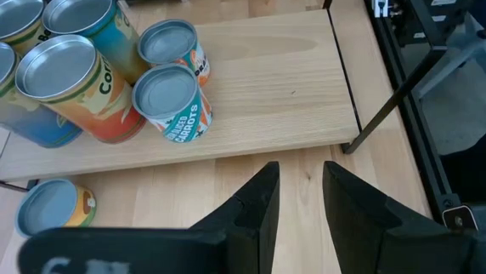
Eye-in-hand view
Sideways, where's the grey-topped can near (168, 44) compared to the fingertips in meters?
Left by 0.127 m
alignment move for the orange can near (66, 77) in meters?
Left by 0.187 m, up by 0.014 m
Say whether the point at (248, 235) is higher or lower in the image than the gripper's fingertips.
Lower
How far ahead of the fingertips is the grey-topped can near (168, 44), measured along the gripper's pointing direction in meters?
0.216 m
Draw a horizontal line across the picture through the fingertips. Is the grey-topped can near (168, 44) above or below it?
Above
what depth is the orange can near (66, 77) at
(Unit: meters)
0.232 m
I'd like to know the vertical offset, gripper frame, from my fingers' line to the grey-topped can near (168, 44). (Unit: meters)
Up by 0.034 m
